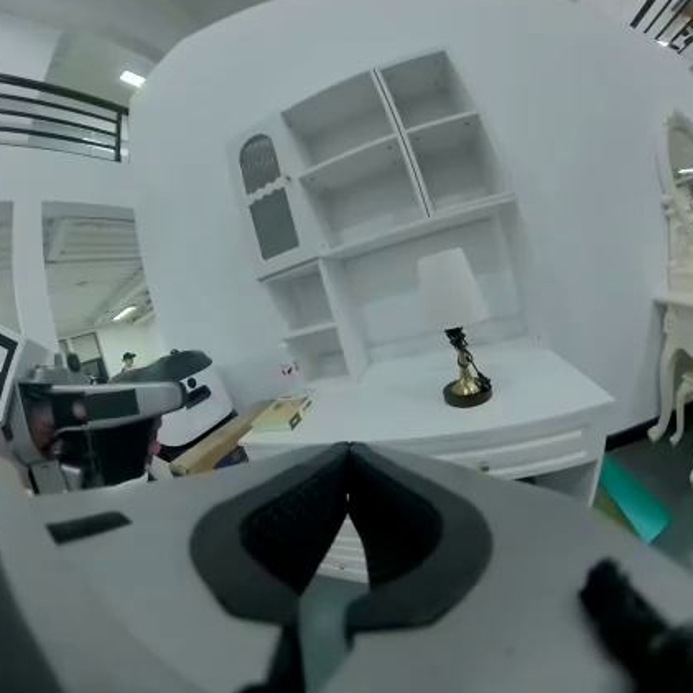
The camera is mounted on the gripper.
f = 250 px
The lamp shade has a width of 131 mm.
